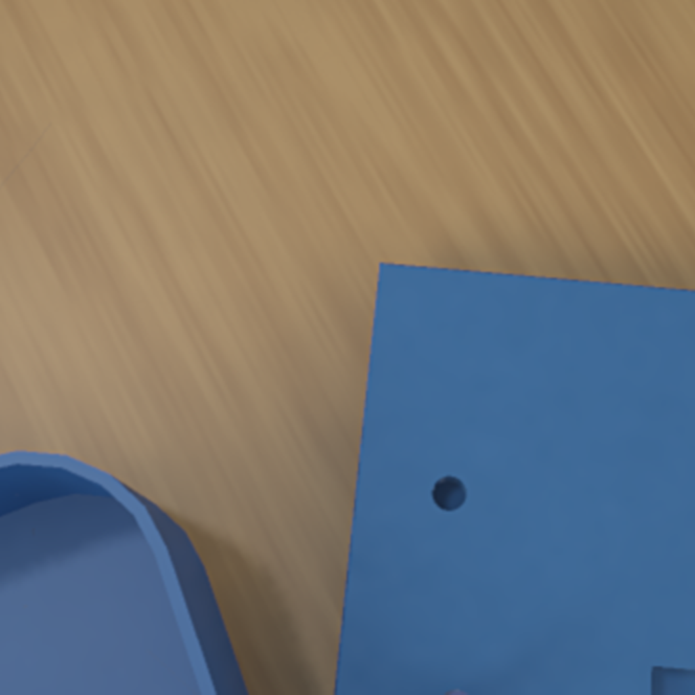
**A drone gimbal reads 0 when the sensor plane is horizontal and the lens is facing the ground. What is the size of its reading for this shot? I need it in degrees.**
13 deg

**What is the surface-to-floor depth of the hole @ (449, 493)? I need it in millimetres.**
8 mm

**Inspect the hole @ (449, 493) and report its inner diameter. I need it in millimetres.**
7 mm

